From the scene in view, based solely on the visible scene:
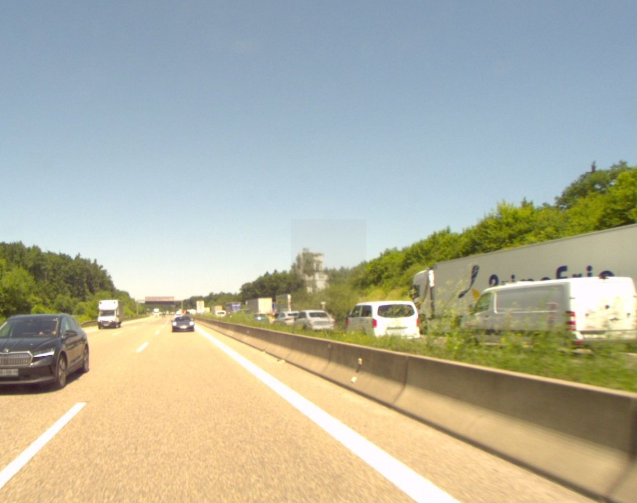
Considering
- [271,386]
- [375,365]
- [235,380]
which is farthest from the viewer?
[235,380]

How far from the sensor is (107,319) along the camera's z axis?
158 feet

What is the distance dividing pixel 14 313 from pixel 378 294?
49.0 metres

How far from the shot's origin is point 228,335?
29.5 m

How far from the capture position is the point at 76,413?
6.97 meters

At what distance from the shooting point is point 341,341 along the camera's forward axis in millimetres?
12432

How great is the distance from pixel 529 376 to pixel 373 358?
8.36ft

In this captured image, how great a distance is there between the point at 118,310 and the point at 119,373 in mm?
42278

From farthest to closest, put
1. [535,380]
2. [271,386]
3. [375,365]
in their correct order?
[271,386] → [375,365] → [535,380]

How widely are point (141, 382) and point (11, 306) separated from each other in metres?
39.8

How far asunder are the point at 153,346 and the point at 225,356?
6195 millimetres

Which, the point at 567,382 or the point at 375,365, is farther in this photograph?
the point at 375,365

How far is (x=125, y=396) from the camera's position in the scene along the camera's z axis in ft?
28.1

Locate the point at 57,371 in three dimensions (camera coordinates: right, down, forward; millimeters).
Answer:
(-5171, 2342, 8326)

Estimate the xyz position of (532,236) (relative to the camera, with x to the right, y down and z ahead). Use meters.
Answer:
(18.99, -0.90, 54.64)

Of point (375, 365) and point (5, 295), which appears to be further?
point (5, 295)

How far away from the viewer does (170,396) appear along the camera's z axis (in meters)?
8.60

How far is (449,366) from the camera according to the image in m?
7.86

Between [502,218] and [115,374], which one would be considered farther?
[502,218]

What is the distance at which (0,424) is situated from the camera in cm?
600

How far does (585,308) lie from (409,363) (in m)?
9.18

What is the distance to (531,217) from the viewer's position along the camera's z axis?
5551 centimetres

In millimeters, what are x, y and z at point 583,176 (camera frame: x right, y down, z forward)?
(34622, -9617, 83613)
